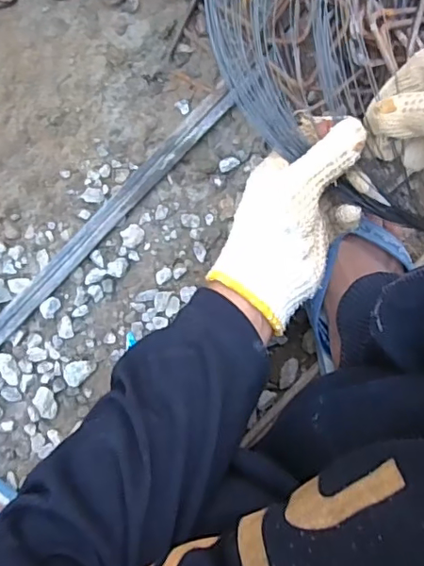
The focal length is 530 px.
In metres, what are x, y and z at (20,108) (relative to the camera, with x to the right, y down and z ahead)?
(-0.176, -0.160, 0.471)

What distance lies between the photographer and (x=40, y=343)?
0.52 metres

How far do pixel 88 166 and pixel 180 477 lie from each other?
12.01 inches

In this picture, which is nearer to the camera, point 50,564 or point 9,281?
point 50,564

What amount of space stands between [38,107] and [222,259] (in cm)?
26.4

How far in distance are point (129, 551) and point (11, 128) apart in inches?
14.51

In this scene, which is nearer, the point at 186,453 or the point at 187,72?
the point at 186,453

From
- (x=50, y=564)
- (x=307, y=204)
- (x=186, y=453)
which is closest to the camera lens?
(x=50, y=564)

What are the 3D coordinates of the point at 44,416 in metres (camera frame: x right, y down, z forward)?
(-0.161, 0.127, 0.520)

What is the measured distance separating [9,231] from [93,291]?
3.81 inches

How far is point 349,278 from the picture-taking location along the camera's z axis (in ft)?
1.46

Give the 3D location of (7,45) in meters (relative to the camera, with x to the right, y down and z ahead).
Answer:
(-0.185, -0.213, 0.455)

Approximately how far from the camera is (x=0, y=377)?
51.9 cm

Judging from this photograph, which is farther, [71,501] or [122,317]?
[122,317]

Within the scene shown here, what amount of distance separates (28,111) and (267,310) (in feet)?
1.00

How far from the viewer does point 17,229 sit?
19.47 inches

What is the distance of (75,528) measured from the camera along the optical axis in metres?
0.27

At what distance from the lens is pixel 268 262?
32.1 centimetres

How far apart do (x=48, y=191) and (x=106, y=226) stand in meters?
0.07

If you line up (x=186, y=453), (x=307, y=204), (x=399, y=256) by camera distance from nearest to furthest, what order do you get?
(x=186, y=453), (x=307, y=204), (x=399, y=256)

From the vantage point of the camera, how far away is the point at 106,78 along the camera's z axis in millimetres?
469

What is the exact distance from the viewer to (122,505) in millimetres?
280

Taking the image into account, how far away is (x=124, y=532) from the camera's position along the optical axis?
0.906 feet
